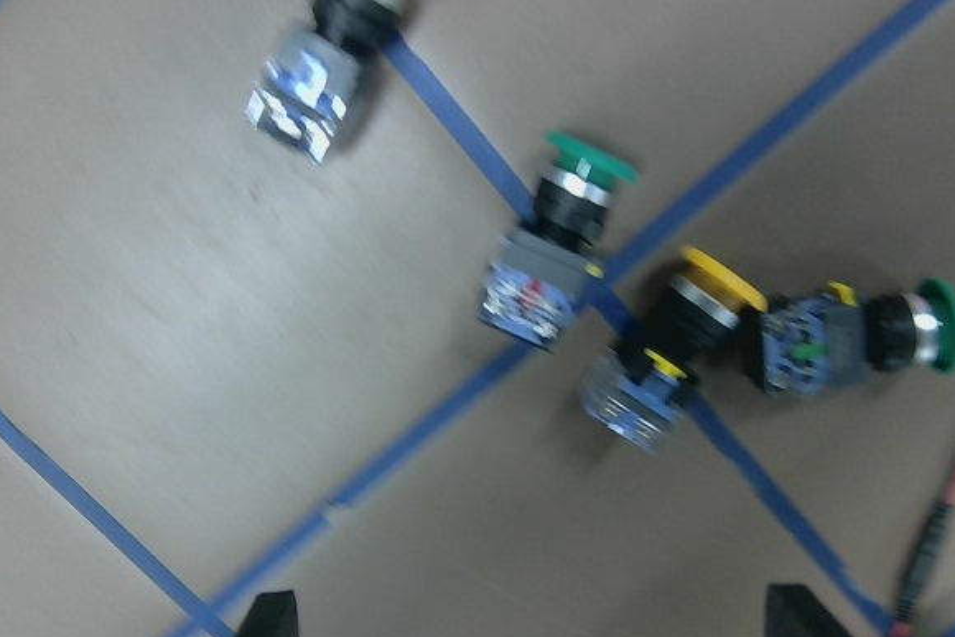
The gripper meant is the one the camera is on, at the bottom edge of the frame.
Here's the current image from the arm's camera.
| fingertip-to-green cap at pixel (939, 292) displacement | 17.2cm to the right, 5.7cm up, 14.7cm forward |
